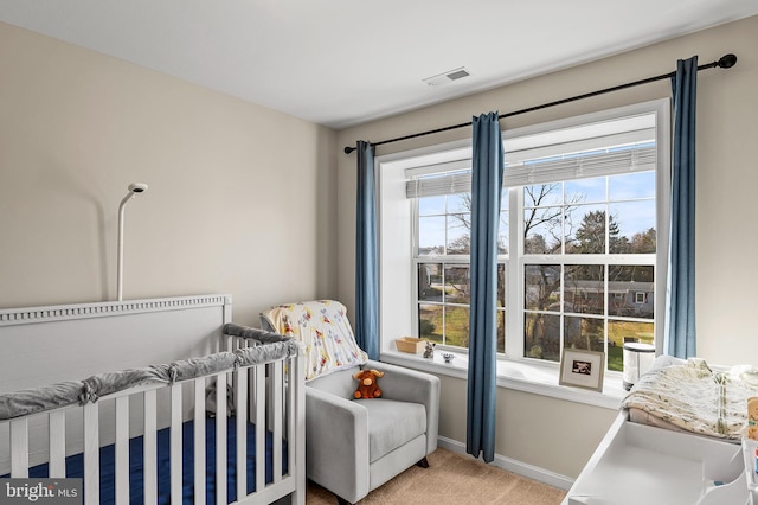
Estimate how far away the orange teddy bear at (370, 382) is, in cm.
288.5
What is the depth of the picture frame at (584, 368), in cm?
249.6
